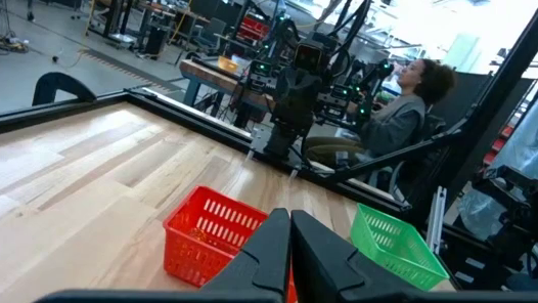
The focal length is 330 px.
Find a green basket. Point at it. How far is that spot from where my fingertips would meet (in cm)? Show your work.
Where the fingertips would meet: at (293, 226), depth ~ 11.0 cm
Green basket: at (387, 239), depth ~ 59.4 cm
Ahead = object depth - fingertip depth = 59.4 - 11.0 = 48.4 cm
Right of the fingertips ~ 21.3 cm
Down from the fingertips ~ 10.8 cm
Distance = sqrt(ahead**2 + right**2 + down**2) = sqrt(48.4**2 + 21.3**2 + 10.8**2) = 54.0 cm
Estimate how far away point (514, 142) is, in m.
2.57
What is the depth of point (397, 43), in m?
4.50
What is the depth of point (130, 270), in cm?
31.9
